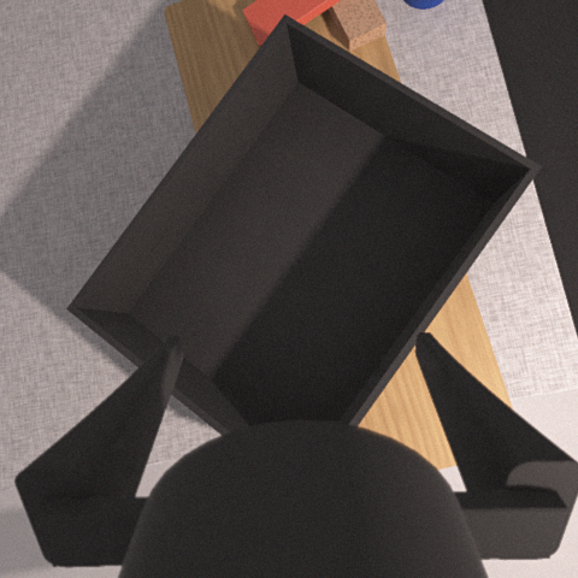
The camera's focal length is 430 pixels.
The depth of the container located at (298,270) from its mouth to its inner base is 3.4 in.
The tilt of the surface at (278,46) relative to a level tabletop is 89 degrees.
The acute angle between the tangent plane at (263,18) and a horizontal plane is 12 degrees.
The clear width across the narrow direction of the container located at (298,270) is 9.2 in.
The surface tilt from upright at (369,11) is 90 degrees.
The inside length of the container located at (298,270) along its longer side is 11.8 in.
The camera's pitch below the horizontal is 80 degrees.
